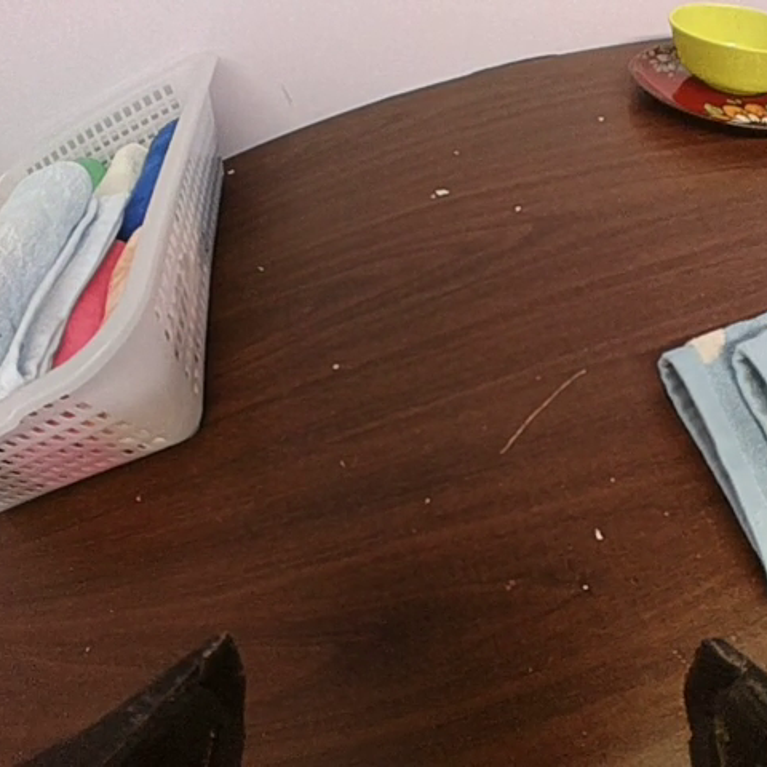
Compare the basket near (109, 384) and the red plate near (734, 112): which is nearer the fingertips? Comparing the basket near (109, 384) with the red plate near (734, 112), the fingertips are nearer to the basket.
